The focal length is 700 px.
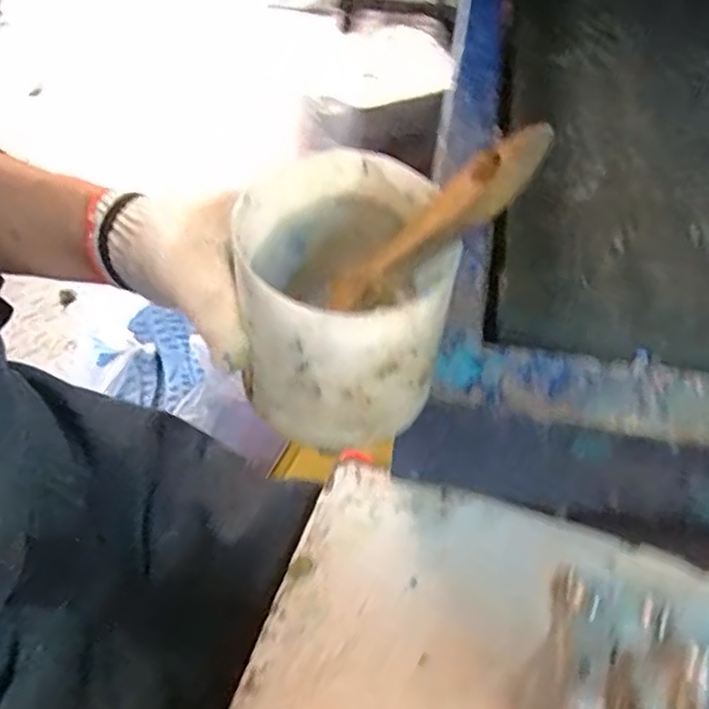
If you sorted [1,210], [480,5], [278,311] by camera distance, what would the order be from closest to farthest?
[278,311] < [1,210] < [480,5]

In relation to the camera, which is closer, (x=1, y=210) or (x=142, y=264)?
(x=142, y=264)

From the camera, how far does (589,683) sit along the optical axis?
0.204m

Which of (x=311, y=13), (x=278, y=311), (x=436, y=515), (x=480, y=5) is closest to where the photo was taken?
(x=278, y=311)

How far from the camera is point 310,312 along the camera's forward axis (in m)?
0.243

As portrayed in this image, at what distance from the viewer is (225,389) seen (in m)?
1.006

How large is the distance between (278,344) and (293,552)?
0.728 feet

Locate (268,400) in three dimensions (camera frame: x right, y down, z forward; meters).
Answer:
(-0.037, 0.020, 0.305)

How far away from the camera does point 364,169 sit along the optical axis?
297 millimetres

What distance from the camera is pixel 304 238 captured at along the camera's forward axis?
322 millimetres

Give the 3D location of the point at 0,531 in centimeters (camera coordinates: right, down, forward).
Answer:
(-14.2, 7.1, 28.0)

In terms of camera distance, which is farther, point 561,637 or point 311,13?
point 311,13

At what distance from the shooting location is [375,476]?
47.8 cm

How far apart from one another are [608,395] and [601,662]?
0.694 ft

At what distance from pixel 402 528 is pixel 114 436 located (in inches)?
7.81

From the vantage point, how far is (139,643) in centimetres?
39.5

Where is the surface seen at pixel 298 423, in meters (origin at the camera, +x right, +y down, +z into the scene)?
(-0.024, 0.029, 0.300)

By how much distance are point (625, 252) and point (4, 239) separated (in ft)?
1.241

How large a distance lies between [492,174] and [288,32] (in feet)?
6.493

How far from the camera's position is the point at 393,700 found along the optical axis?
0.390 m

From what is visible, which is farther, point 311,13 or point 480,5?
point 311,13

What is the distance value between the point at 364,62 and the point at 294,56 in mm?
252

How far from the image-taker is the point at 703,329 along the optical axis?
43.3cm
